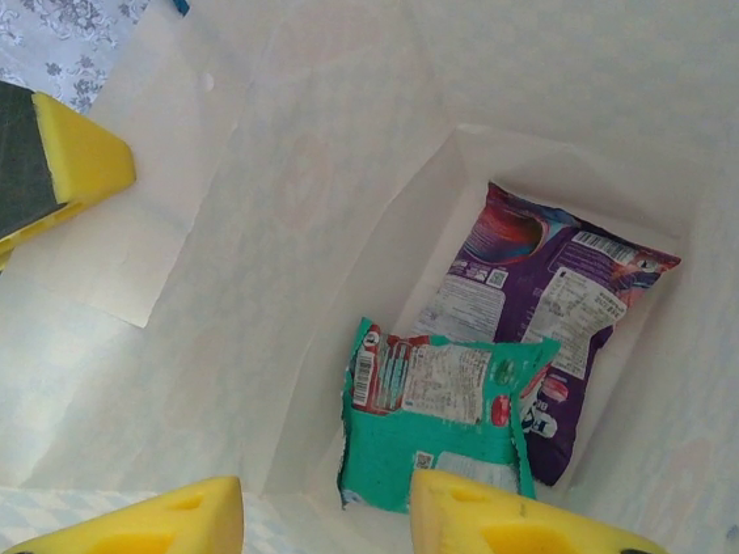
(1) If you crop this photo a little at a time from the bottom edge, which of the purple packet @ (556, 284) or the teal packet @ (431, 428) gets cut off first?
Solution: The teal packet.
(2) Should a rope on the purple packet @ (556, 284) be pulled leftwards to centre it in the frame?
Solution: Yes.
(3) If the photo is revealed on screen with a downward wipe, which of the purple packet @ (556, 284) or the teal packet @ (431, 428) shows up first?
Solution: The purple packet.
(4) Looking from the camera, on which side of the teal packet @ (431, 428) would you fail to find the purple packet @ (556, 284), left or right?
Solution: Left.
